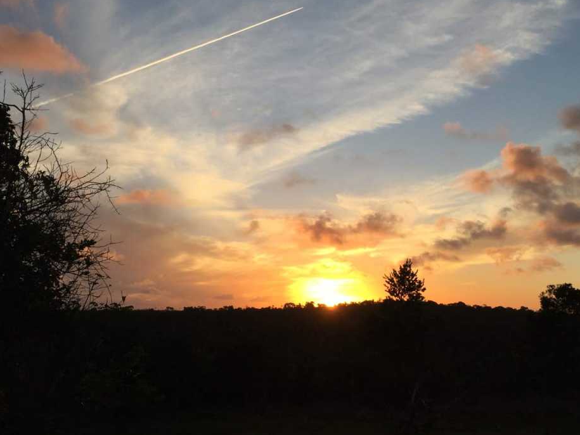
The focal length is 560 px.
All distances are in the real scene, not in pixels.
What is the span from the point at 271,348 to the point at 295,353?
2.41 m

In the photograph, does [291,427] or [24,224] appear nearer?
[24,224]

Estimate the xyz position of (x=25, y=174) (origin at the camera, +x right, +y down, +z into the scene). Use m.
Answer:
(-4.29, -0.69, 9.08)

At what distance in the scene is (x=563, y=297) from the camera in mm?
59032

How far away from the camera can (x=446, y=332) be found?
60680mm

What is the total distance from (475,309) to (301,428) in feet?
158

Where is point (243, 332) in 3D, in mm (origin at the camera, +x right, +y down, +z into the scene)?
(-4929, 12110, 59163)

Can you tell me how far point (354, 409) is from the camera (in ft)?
151

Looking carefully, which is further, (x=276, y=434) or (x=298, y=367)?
(x=298, y=367)

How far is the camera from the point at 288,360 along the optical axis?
169 ft

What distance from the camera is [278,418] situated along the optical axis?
1714 inches

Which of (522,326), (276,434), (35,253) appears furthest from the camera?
(522,326)

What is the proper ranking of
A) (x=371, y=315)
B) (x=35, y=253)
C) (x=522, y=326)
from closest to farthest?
(x=35, y=253), (x=371, y=315), (x=522, y=326)

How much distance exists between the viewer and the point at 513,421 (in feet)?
138

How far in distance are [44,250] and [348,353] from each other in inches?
1960

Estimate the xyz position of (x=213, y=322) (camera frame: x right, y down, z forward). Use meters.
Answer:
(-8.95, 12.36, 66.22)

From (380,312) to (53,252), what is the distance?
40.2 metres

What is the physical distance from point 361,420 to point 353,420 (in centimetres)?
63

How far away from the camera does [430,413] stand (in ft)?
123

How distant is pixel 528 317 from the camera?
54360 millimetres

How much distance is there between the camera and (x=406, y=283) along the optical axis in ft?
152

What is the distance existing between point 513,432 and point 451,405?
796 cm

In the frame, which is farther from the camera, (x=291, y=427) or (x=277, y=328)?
(x=277, y=328)
